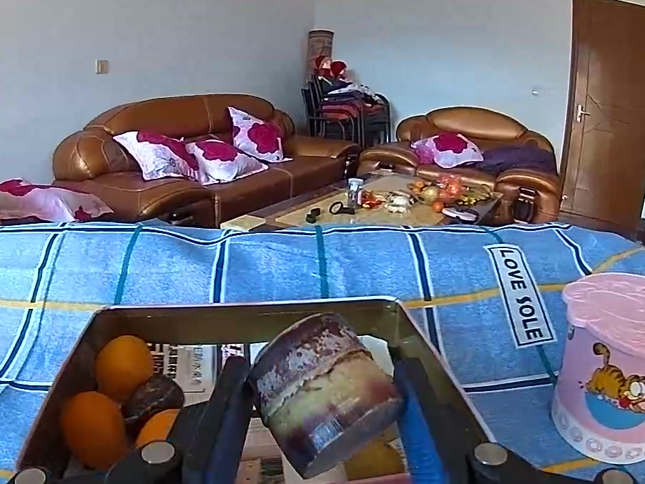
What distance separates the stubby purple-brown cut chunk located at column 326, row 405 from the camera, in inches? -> roughly 3.6 inches
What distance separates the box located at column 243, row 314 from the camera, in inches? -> roughly 10.9 inches
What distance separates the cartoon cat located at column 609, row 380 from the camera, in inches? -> roughly 7.2 inches
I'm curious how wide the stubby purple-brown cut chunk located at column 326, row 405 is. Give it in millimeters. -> roughly 30 millimeters
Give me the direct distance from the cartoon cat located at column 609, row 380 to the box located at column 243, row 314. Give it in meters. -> roughly 0.220 meters
